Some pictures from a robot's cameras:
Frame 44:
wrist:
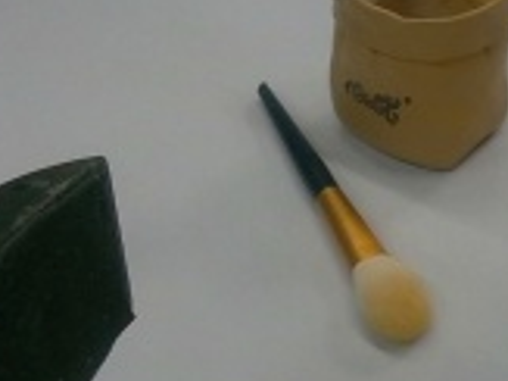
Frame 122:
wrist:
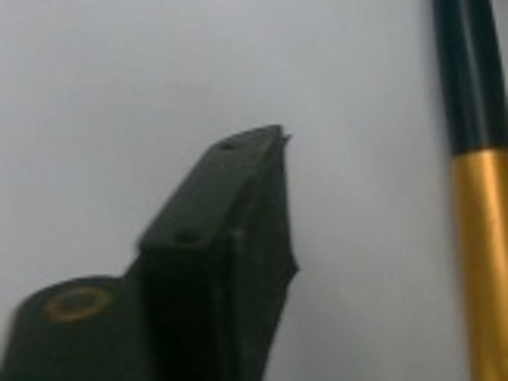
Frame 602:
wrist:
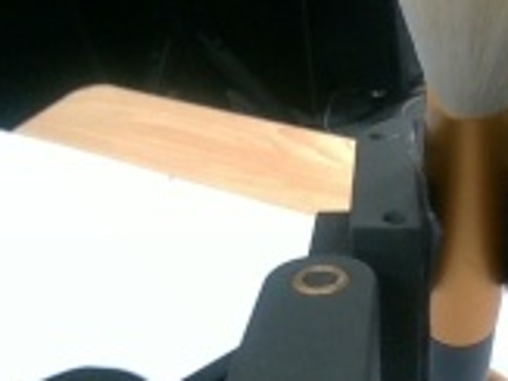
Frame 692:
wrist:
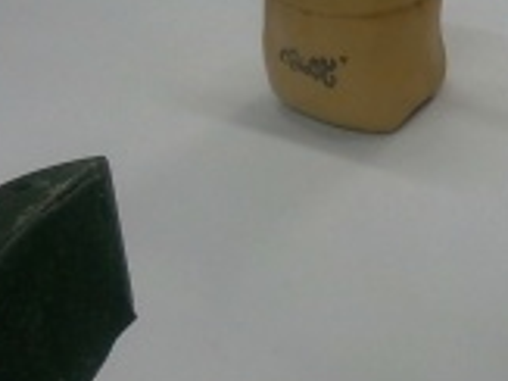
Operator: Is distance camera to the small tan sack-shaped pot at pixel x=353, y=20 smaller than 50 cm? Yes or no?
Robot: Yes.
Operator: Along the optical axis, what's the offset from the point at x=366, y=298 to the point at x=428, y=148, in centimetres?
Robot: 6.0
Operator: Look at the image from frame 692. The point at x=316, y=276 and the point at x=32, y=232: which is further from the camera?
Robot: point at x=316, y=276
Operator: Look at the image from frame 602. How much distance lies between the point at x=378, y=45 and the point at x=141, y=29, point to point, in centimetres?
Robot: 51.0
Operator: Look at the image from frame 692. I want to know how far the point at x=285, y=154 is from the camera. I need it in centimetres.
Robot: 30.7
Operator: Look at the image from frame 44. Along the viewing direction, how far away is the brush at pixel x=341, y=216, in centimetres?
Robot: 27.5
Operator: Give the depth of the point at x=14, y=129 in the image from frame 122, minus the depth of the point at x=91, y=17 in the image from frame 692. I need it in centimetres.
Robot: -31.4
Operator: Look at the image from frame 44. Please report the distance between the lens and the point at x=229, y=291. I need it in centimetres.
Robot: 27.3
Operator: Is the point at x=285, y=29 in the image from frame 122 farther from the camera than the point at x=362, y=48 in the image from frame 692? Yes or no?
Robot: No.
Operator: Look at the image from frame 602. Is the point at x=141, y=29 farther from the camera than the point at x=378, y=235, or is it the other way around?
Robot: point at x=141, y=29
